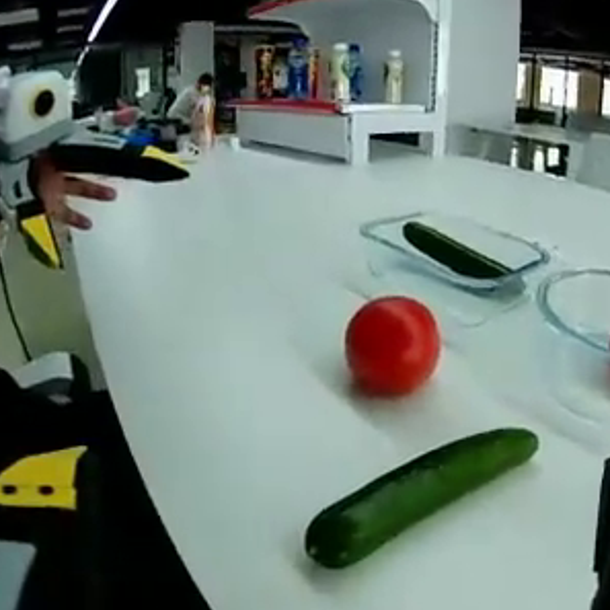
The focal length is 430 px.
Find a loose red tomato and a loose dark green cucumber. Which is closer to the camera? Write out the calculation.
Loose red tomato: at (395, 346), depth ~ 29.7 cm
Loose dark green cucumber: at (420, 496), depth ~ 19.8 cm
Depths: 19.8 < 29.7
Closer: loose dark green cucumber
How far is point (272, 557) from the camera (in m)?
0.18
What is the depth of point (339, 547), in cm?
17.3
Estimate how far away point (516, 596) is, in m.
0.16
